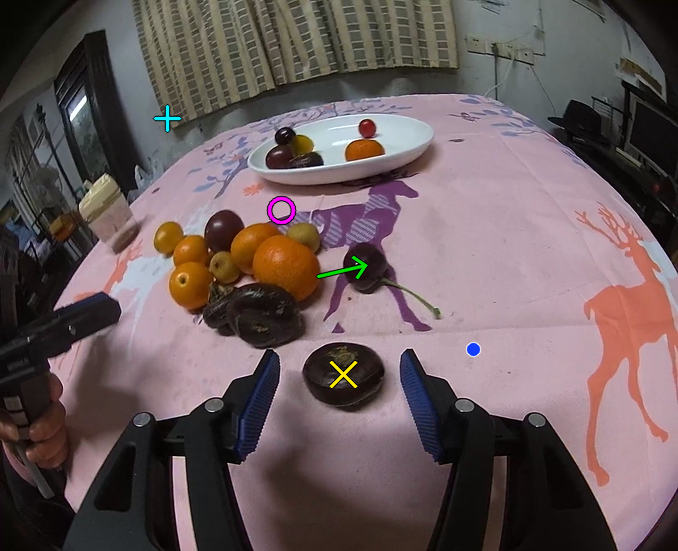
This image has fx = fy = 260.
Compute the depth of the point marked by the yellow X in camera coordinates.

0.109 metres

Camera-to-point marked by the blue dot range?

0.123 metres

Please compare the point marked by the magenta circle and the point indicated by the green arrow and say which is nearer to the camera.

The point indicated by the green arrow

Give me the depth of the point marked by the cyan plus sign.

0.925 metres

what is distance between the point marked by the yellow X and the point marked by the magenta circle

0.198 metres

